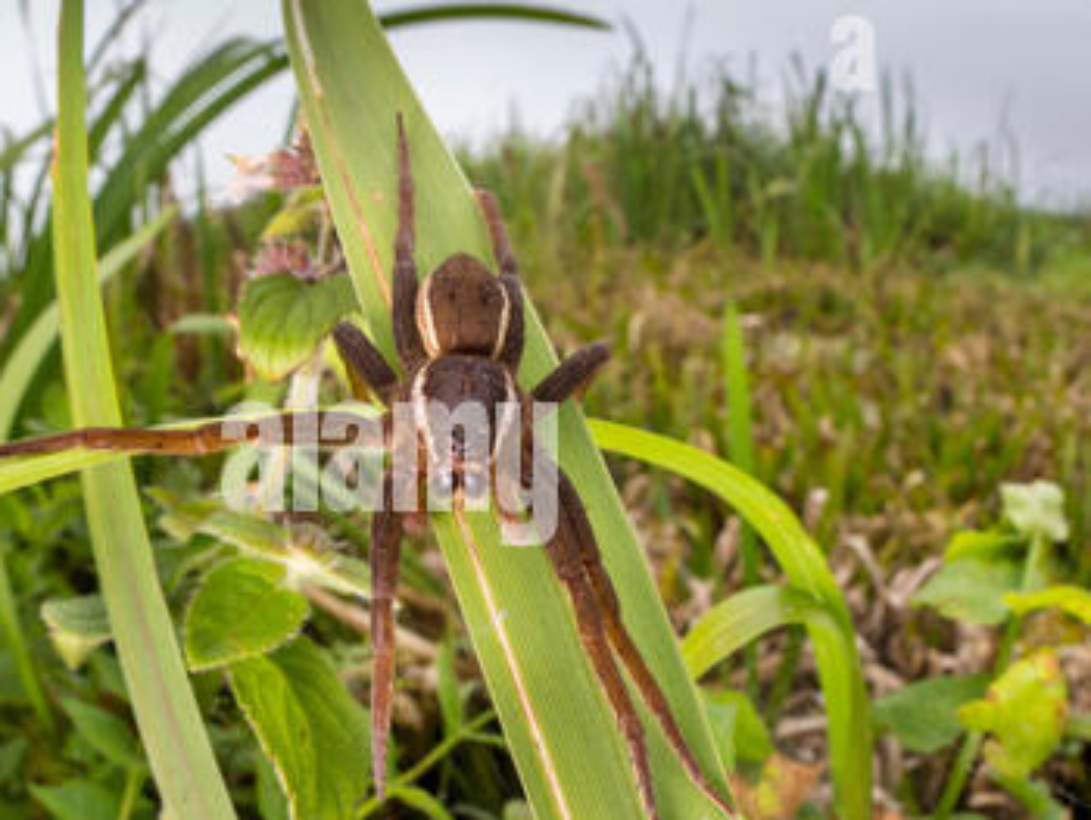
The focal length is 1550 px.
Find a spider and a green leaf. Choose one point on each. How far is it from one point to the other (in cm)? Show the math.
Spider: pixel (459, 472), depth: about 11.8 cm
Green leaf: pixel (799, 578), depth: about 15.3 cm
Difference in the image plane: about 3.6 cm
Depth difference = 15.3 - 11.8 = 3.5 cm
Distance = sqrt(difference in the image plane^2 + depth difference^2) = sqrt(3.6^2 + 3.5^2) = 5.0 cm
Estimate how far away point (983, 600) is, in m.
0.173
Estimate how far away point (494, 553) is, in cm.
11.5
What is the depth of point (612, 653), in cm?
11.3
